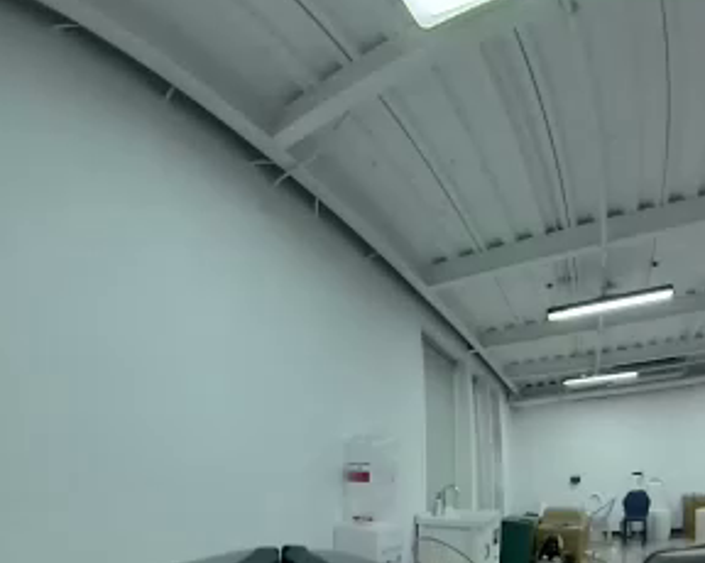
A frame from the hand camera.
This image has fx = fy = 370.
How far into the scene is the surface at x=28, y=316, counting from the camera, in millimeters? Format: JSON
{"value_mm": 825}
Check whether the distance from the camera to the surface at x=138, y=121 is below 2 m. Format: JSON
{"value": true}
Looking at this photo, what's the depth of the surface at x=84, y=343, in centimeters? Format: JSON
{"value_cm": 95.0}
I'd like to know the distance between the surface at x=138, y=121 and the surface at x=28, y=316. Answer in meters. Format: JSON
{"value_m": 0.979}
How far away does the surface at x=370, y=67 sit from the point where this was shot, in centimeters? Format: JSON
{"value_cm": 159.7}
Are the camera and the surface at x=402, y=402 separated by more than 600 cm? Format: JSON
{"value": false}
